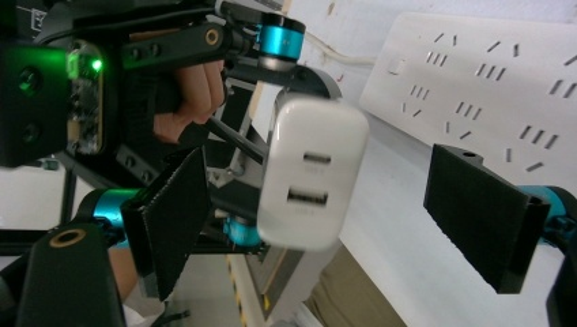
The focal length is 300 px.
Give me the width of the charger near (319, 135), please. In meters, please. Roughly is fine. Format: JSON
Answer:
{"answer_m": 0.03}
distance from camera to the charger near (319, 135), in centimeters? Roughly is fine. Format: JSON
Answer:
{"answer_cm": 10}
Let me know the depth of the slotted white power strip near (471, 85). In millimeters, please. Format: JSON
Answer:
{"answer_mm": 186}
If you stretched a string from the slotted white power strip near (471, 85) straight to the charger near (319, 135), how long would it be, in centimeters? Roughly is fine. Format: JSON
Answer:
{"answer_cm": 14}
